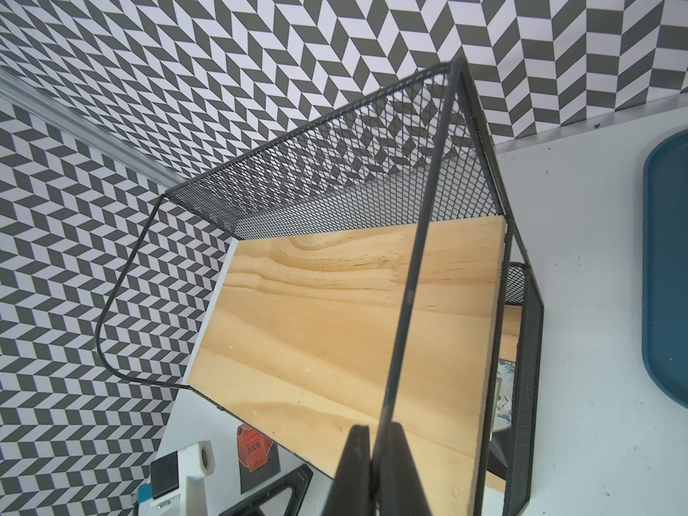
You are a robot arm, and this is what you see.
(1) Pick the nearer of the spot at column 632, row 173 and the spot at column 116, row 273.
(A) the spot at column 116, row 273 (B) the spot at column 632, row 173
Solution: B
(2) Say which is more distant from the camera: the spot at column 118, row 162 or the spot at column 360, row 443.
(A) the spot at column 118, row 162 (B) the spot at column 360, row 443
Solution: A
(3) the spot at column 614, row 351 or the spot at column 107, row 349 nearer to camera
(A) the spot at column 614, row 351 (B) the spot at column 107, row 349
Solution: A
(4) If I'm looking through this camera, how far away is the spot at column 123, row 237?
(A) 12.6 cm (B) 37.1 cm (C) 21.7 cm (D) 63.7 cm
Solution: D
